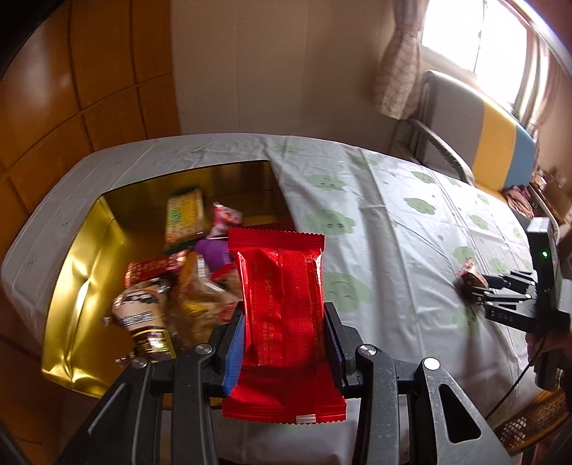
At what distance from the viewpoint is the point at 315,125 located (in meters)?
1.185

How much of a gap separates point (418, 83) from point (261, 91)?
0.899 meters

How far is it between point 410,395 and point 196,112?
1573 millimetres

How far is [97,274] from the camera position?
0.213 metres

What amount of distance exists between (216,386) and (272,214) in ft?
0.801

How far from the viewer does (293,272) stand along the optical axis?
116 mm

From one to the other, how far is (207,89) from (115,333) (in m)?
1.404

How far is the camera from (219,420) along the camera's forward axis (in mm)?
136

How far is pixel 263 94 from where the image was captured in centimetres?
105.9

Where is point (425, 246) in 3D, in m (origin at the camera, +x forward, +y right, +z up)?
(0.266, 0.201, 0.004)

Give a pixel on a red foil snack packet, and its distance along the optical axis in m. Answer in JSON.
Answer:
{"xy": [282, 304], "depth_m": 0.108}

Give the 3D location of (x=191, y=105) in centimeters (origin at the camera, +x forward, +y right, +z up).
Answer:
(110.8, -60.2, 93.7)

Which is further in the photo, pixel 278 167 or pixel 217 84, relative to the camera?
pixel 217 84

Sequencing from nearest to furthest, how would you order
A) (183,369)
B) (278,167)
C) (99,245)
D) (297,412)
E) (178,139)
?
1. (183,369)
2. (297,412)
3. (99,245)
4. (278,167)
5. (178,139)

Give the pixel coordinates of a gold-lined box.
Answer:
(82, 286)

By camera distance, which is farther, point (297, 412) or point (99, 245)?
point (99, 245)

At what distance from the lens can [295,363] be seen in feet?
0.307

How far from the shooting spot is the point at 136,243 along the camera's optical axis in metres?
0.249

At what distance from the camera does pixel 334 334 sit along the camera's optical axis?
0.088 meters
